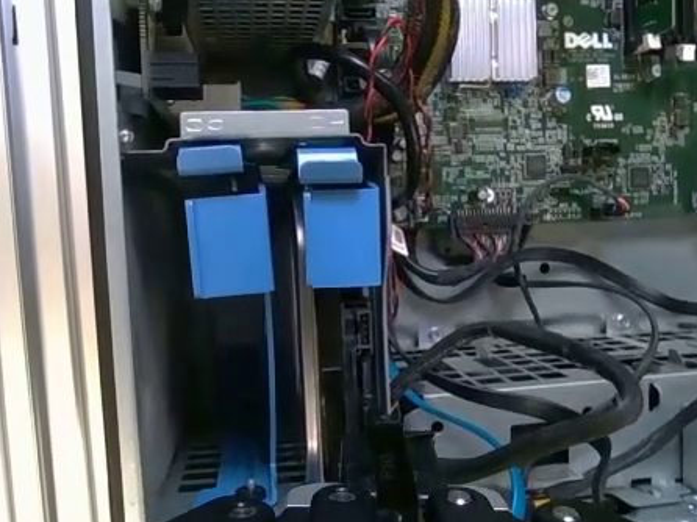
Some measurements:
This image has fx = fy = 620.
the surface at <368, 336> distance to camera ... 17.2 cm
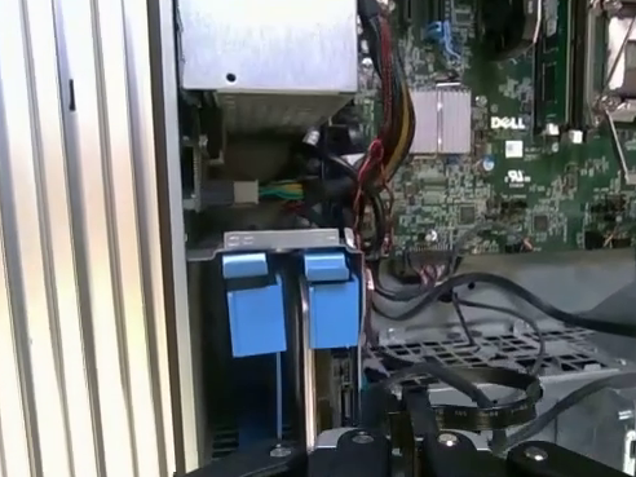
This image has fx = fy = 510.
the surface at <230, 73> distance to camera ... 18.0 cm
